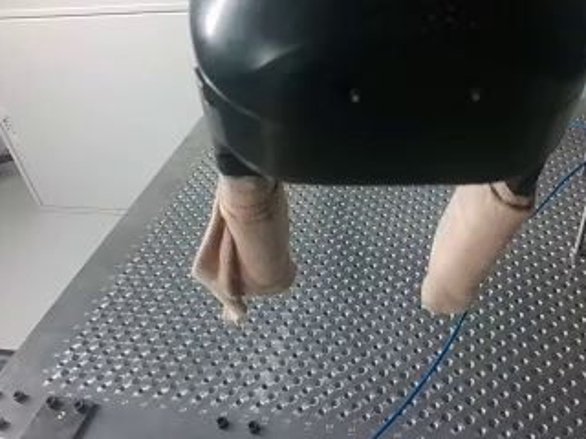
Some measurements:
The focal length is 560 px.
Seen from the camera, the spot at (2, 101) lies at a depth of 186 centimetres.
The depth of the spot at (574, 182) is 73 centimetres.
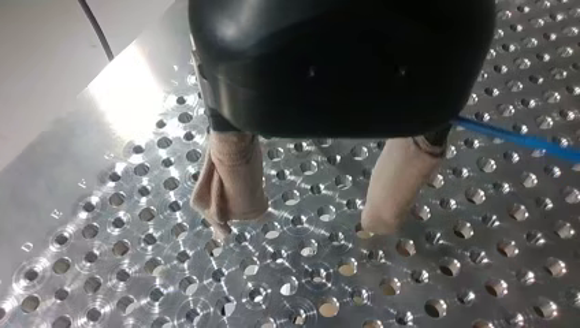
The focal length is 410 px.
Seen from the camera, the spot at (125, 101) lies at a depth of 25 centimetres.
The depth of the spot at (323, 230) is 20 centimetres.
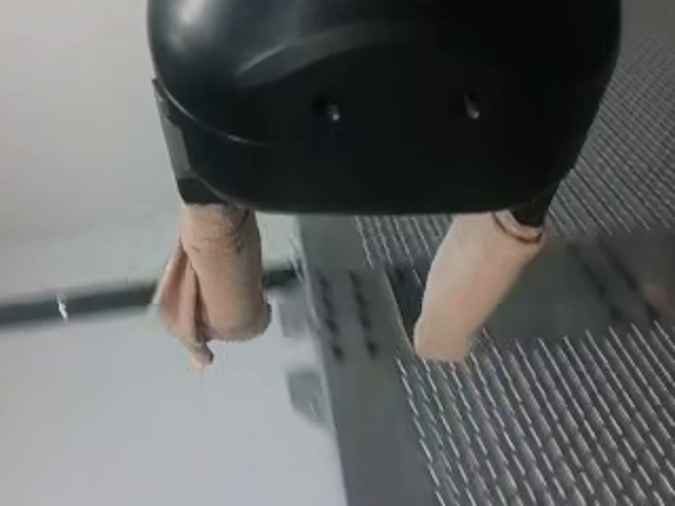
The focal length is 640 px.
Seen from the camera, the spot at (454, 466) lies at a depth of 45 centimetres.
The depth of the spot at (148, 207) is 186 centimetres.
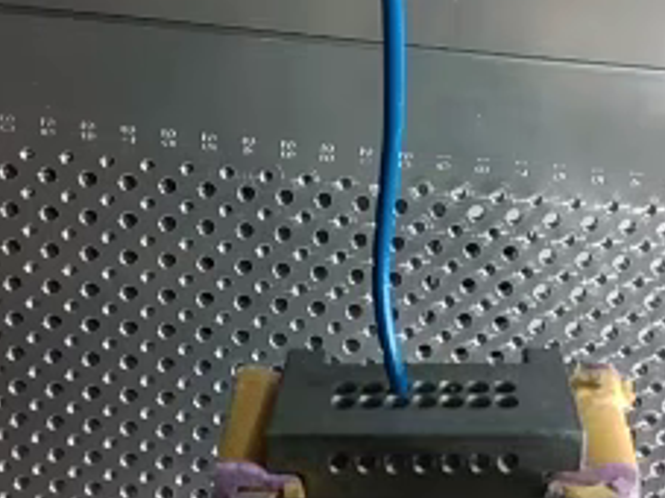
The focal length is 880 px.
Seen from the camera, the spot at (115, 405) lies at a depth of 50 centimetres.
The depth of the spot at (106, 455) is 51 centimetres.
